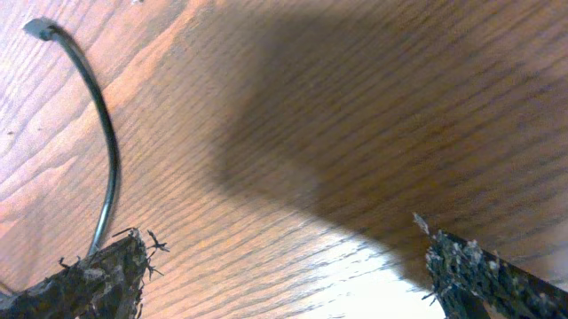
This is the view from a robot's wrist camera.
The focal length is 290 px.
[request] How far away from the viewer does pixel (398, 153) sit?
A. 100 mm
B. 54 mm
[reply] A.
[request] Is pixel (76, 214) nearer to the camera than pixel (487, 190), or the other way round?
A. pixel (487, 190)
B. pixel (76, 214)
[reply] A.
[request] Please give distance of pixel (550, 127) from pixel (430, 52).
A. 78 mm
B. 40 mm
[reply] B.
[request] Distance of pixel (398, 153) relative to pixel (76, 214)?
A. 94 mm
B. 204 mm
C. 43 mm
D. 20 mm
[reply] B.
